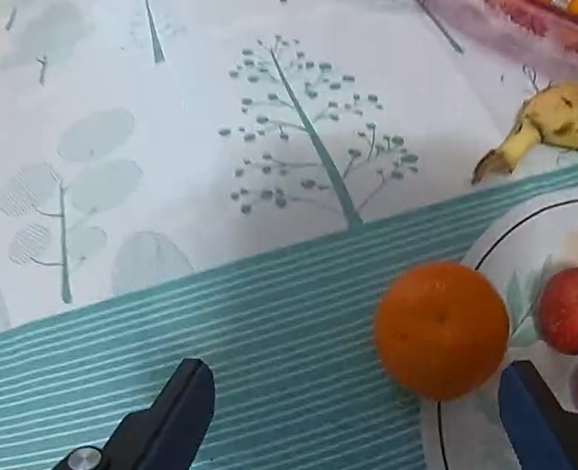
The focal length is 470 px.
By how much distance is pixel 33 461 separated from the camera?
15.2 cm

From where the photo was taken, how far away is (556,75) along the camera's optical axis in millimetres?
229

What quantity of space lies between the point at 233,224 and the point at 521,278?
123mm

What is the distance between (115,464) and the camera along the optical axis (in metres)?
0.075

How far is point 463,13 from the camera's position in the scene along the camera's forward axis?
0.257 meters

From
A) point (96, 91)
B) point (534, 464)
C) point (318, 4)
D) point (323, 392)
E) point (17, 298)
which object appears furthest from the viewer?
point (318, 4)

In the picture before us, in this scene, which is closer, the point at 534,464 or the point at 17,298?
the point at 534,464

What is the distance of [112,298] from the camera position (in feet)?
0.598

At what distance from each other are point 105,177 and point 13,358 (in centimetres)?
9.4

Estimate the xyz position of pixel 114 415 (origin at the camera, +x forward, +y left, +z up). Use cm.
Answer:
(16.0, 6.9, -6.8)

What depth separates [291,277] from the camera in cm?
18.2

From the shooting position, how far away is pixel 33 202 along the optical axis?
0.680 ft

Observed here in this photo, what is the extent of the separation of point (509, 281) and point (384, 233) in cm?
5.6

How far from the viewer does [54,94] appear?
0.793 ft

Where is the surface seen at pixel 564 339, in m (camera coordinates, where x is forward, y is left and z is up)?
(0.145, -0.100, -0.038)

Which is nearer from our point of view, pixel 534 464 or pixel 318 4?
pixel 534 464

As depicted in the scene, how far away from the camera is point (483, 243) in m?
0.183

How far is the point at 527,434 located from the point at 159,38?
269 millimetres

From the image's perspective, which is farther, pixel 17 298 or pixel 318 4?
pixel 318 4

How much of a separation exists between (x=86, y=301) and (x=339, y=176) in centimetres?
12.2

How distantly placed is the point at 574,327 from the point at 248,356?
0.121 metres

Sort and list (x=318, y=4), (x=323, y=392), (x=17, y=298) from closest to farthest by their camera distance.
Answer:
(x=323, y=392) < (x=17, y=298) < (x=318, y=4)

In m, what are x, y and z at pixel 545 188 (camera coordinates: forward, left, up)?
(0.194, -0.120, 0.023)
